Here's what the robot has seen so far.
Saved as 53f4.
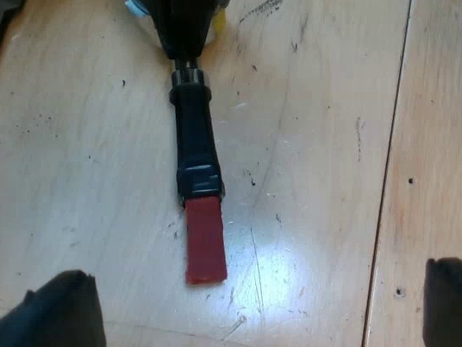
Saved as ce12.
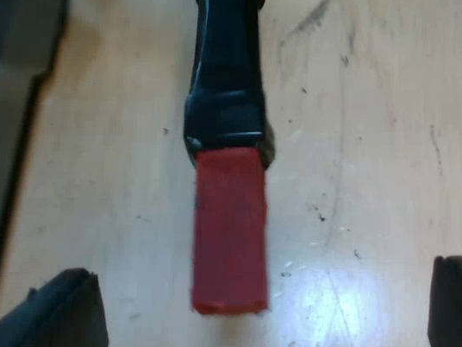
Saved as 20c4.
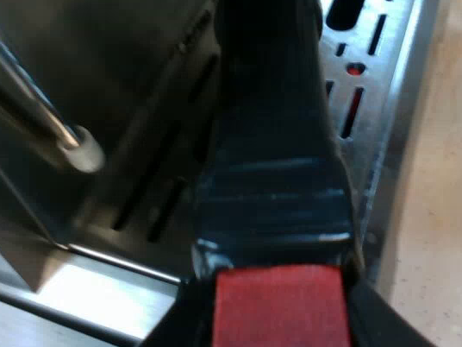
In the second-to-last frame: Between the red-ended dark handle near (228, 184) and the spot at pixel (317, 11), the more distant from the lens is the spot at pixel (317, 11).
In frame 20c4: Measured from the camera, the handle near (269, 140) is 4 in away.
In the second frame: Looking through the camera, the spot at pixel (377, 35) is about 12 in away.
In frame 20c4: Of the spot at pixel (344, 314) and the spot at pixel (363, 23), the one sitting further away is the spot at pixel (363, 23).
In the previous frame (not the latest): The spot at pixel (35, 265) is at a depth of 11 in.
